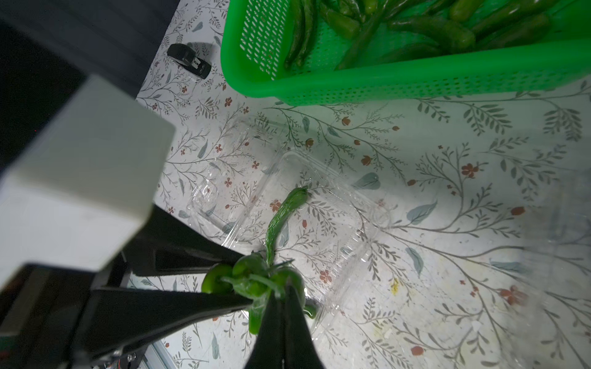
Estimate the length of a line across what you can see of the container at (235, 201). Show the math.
Actual size ≈ 26.2 cm
Opposite edges: (207, 168), (349, 269)
Size in the image = sqrt((349 - 207)^2 + (269 - 168)^2) = 174 px
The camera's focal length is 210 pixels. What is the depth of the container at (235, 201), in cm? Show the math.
Distance = focal length * actual size / size in the image = 210 * 26.2 / 174 = 31.6 cm
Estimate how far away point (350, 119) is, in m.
0.267
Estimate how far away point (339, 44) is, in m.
0.287
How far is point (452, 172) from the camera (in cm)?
21.3
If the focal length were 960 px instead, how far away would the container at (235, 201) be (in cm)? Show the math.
Distance = focal length * actual size / size in the image = 960 * 26.2 / 174 = 144.6 cm
